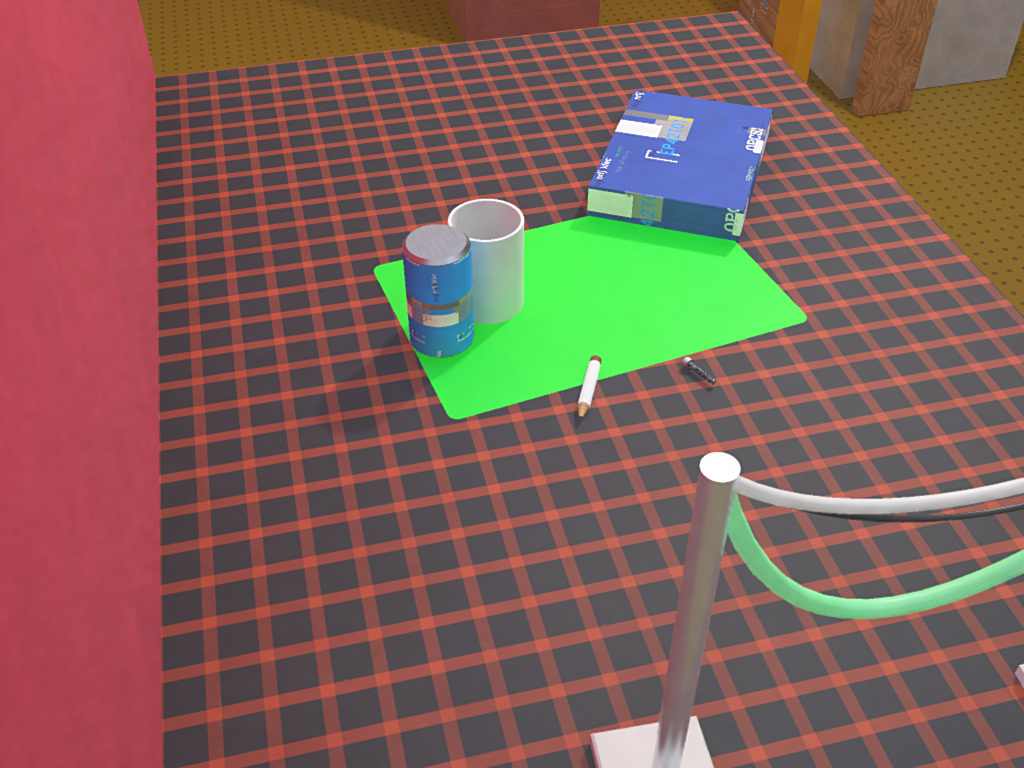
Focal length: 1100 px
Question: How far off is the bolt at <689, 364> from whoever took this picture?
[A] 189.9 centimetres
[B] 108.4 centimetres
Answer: B

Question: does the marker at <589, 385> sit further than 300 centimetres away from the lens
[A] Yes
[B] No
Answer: B

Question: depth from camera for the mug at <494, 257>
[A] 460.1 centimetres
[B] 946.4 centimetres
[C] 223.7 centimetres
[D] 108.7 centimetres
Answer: D

